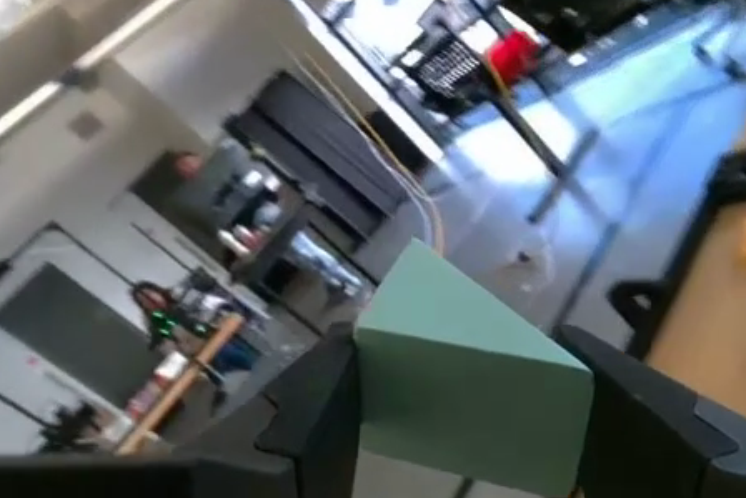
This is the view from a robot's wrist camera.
Question: What width must the gripper clear to close on the mint-green block?
Answer: Approximately 40 mm

Question: Depth of the mint-green block from the viewer?
Answer: Approximately 90 mm

